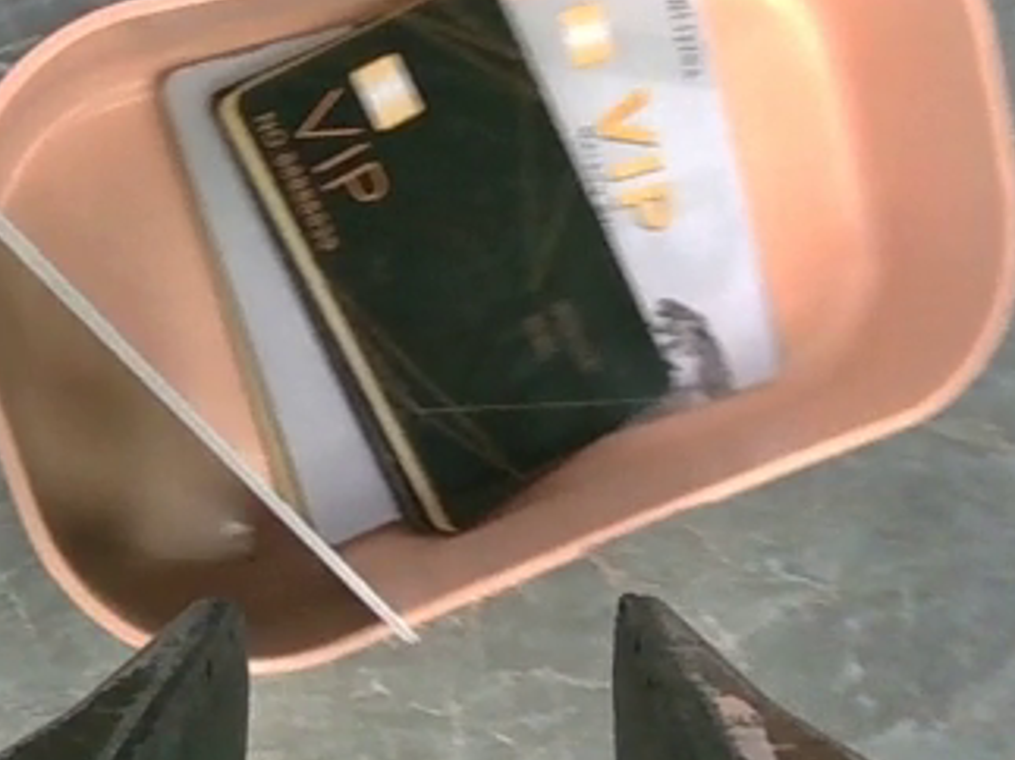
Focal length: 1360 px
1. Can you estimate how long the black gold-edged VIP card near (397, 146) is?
0.084m.
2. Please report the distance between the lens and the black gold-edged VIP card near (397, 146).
0.235m.
